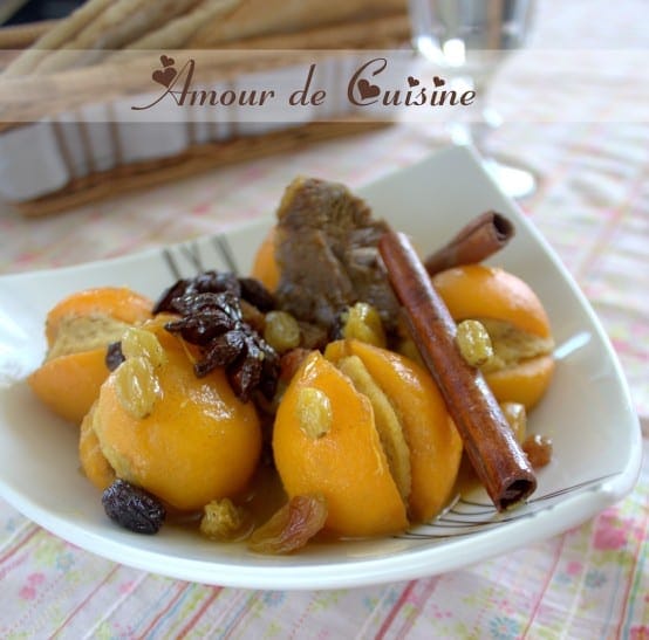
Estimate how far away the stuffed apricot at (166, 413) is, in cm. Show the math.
Edges: (123, 351), (246, 485)
Actual size ~ 4.4 cm
Size in the image = sqrt((246 - 123)**2 + (485 - 351)**2) = 182 px
Focal length ~ 1040 px
Distance from the camera = focal length * actual size / size in the image = 1040 * 4.4 / 182 = 25.1 cm
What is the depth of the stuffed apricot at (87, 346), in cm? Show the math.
Edges: (127, 288), (48, 408)
Actual size ~ 3.9 cm
Size in the image = sqrt((127 - 48)**2 + (408 - 288)**2) = 144 px
Distance from the camera = focal length * actual size / size in the image = 1040 * 3.9 / 144 = 28.2 cm
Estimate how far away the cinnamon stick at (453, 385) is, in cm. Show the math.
Edges: (385, 233), (520, 502)
Actual size ~ 7.4 cm
Size in the image = sqrt((520 - 385)**2 + (502 - 233)**2) = 301 px
Distance from the camera = focal length * actual size / size in the image = 1040 * 7.4 / 301 = 25.6 cm
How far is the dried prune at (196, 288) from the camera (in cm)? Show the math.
Edges: (154, 305), (240, 285)
Actual size ~ 2.4 cm
Size in the image = sqrt((240 - 154)**2 + (305 - 285)**2) = 88 px
Distance from the camera = focal length * actual size / size in the image = 1040 * 2.4 / 88 = 28.4 cm
